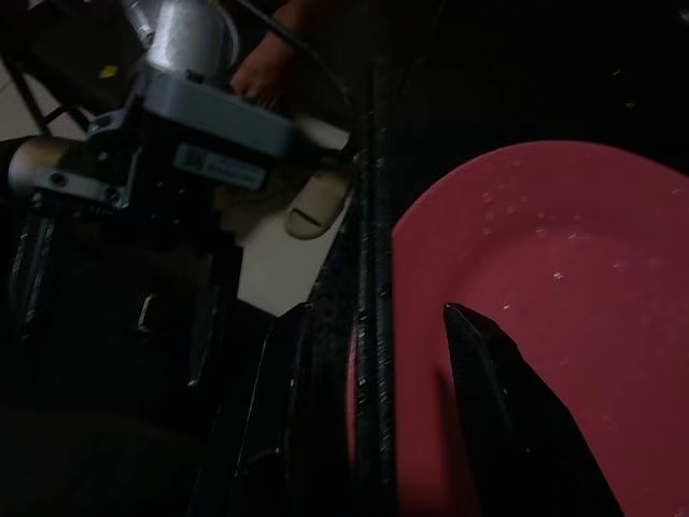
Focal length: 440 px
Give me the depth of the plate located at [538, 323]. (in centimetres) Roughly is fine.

Its depth is about 16 cm.

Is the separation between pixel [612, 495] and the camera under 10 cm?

Yes.

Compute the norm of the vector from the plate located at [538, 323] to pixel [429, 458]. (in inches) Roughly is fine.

It's about 3 in.

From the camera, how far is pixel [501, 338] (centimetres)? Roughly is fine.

I'd say 9 cm.

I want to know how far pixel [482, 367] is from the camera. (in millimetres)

Estimated at 86 mm.

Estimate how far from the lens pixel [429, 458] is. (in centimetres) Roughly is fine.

11 cm or so.

